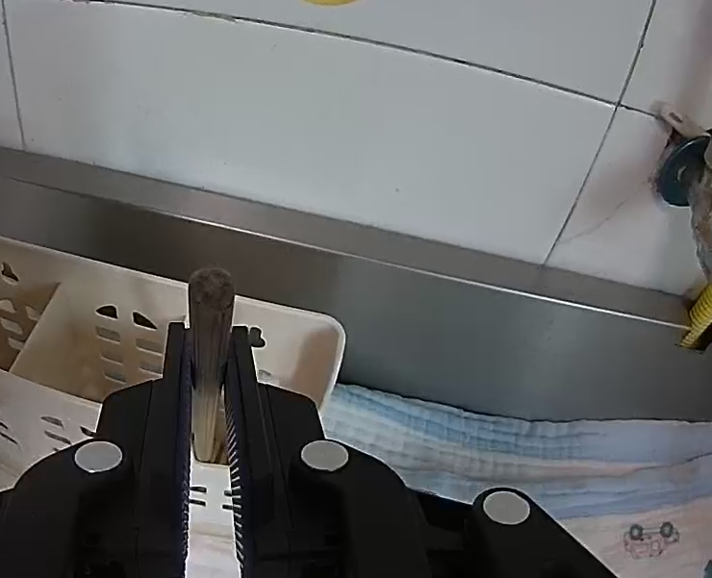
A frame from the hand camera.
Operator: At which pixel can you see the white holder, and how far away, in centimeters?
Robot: column 105, row 358, 28.2 centimeters
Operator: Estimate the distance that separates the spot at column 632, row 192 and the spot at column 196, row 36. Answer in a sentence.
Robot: Measured point to point, the spot at column 632, row 192 and the spot at column 196, row 36 are 24.7 centimeters apart.
